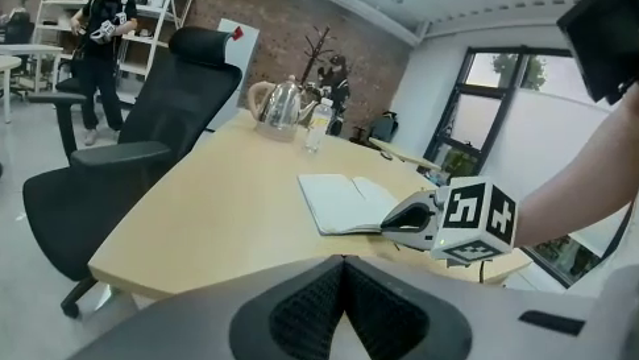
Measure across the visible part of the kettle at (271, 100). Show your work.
Real size ≈ 22.8 cm
Edges: (250, 87), (301, 120)
Size in the image = √((301 - 250)² + (120 - 87)²) = 61 px
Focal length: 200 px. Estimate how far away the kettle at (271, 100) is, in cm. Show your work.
Distance from the camera = focal length · real size / size in the image = 200 · 22.8 / 61 = 74.8 cm
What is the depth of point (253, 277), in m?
0.080
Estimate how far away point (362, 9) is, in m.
2.803
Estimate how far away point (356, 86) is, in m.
3.481
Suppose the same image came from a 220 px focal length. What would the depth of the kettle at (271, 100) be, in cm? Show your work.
Distance from the camera = focal length · real size / size in the image = 220 · 22.8 / 61 = 82.2 cm
